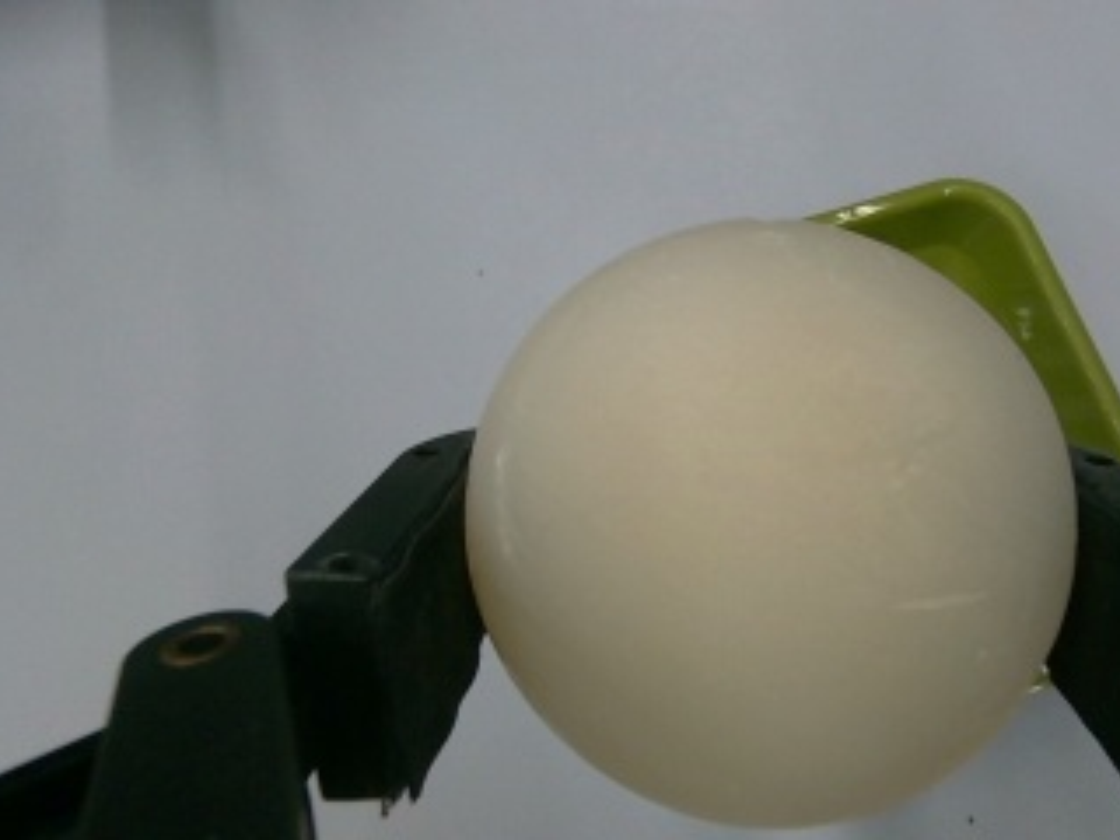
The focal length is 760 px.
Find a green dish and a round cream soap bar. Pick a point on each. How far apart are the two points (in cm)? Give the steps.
Green dish: pixel (957, 222), depth ≈ 21.5 cm
Round cream soap bar: pixel (775, 516), depth ≈ 7.0 cm
Gap in the image plane ≈ 9.6 cm
Depth gap = 21.5 - 7.0 = 14.5 cm
Distance = √(gap in the image plane² + depth gap²) = √(9.6² + 14.5²) = 17.4 cm
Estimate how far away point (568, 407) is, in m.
0.07
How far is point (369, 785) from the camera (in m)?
0.07
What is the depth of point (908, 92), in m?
0.26
